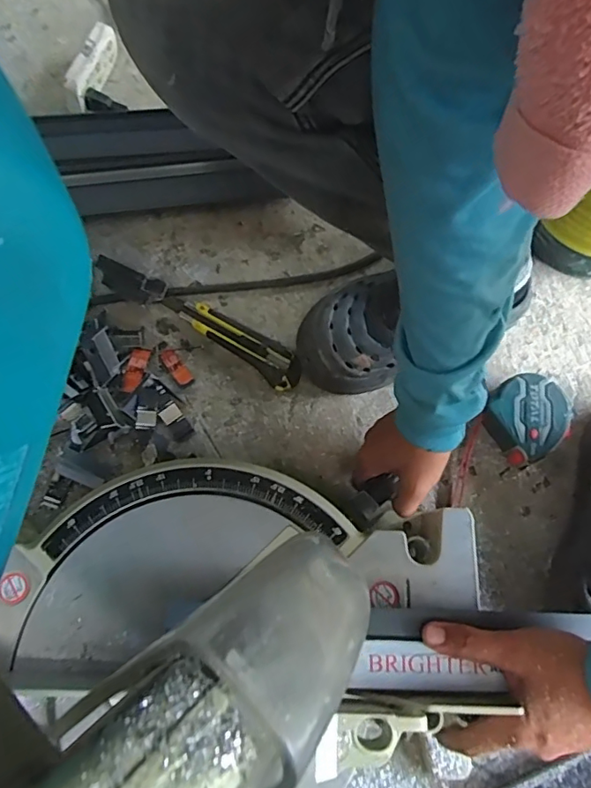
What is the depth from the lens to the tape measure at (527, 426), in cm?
55.6
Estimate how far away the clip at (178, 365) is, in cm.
57.6
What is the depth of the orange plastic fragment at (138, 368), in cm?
57.3
